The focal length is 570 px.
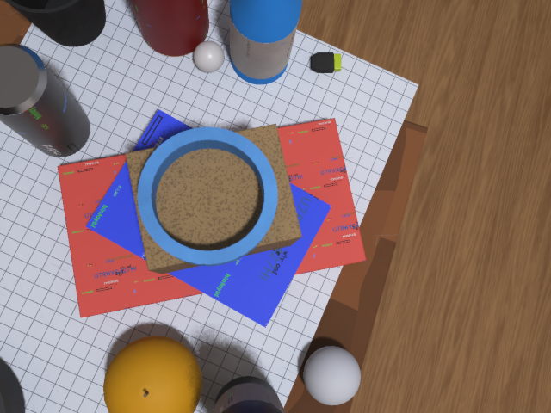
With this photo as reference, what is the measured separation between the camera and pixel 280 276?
19.20 inches

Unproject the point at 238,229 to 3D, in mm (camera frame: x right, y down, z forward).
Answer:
(-26, 16, 408)

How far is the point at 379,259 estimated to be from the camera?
536 millimetres

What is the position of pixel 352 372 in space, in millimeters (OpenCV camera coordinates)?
(64, 138, 475)

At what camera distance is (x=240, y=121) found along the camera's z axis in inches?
21.43

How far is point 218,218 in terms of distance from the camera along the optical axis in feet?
1.337

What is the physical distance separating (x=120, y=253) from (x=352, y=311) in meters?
0.215

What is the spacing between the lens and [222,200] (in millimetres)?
410

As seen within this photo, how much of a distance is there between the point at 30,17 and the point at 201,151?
0.194 metres

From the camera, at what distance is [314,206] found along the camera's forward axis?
49.9 centimetres

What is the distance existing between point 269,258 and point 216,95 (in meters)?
0.168

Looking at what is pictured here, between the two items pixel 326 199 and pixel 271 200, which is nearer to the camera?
pixel 271 200

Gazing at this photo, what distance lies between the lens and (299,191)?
500mm

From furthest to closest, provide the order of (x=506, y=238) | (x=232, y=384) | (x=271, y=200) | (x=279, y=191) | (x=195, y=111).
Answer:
(x=506, y=238), (x=195, y=111), (x=232, y=384), (x=279, y=191), (x=271, y=200)

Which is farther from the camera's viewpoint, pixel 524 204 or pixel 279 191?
pixel 524 204

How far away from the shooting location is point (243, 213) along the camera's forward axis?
40.9cm

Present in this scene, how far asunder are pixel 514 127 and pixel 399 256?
0.376 metres
